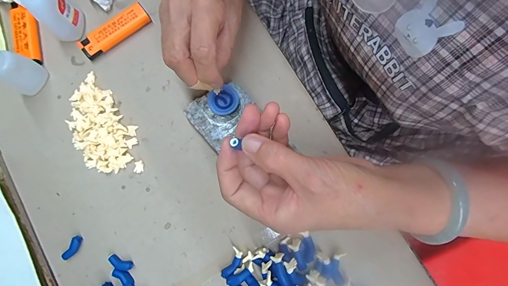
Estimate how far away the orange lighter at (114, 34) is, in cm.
31.8
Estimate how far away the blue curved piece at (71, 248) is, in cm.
27.6
